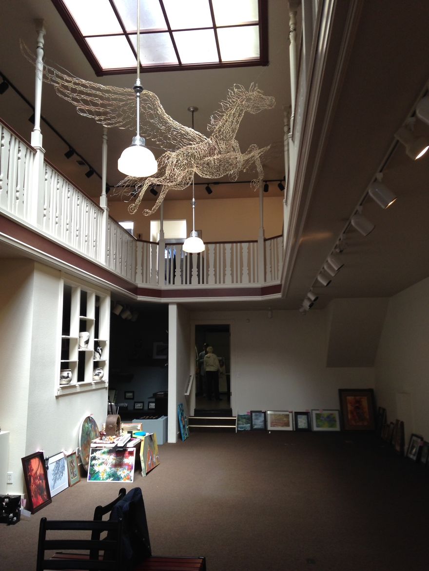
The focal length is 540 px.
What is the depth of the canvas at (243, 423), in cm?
1315.8
